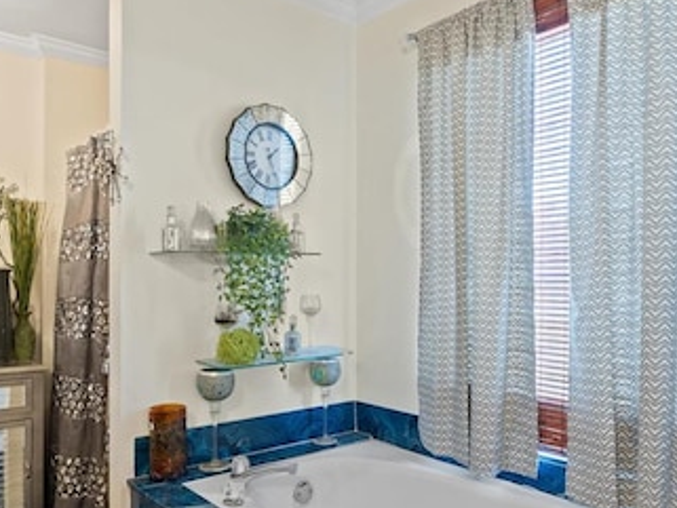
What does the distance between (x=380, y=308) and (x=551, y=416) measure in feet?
3.05

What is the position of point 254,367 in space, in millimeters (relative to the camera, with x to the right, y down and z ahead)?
(-339, 472, 2453)

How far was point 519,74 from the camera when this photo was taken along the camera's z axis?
209cm

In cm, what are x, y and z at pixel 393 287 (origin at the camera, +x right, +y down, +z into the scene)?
(25, 16, 265)

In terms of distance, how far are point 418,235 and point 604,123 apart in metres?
0.92

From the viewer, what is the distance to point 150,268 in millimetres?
2285

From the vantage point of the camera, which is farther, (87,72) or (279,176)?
(87,72)

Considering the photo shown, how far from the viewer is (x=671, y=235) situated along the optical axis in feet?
5.34

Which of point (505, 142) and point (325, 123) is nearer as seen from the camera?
point (505, 142)

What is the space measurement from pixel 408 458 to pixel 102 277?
1.66 metres

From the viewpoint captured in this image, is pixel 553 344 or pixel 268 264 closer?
pixel 553 344

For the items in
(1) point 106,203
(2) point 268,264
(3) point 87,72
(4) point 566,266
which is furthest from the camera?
(3) point 87,72

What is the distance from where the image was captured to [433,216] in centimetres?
236

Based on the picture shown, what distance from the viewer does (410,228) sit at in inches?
102

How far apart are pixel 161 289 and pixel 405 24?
1534mm

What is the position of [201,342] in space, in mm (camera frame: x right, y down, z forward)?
(-538, 358, 2398)

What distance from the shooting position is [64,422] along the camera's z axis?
2958 millimetres

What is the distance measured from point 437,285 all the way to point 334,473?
2.82 feet

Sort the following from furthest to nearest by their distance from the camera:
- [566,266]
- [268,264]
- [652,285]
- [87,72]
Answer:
[87,72]
[268,264]
[566,266]
[652,285]

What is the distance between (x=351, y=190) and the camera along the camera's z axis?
2865mm

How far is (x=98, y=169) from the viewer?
286 cm

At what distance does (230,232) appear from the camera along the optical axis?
2351 millimetres

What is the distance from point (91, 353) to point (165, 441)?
38.0 inches
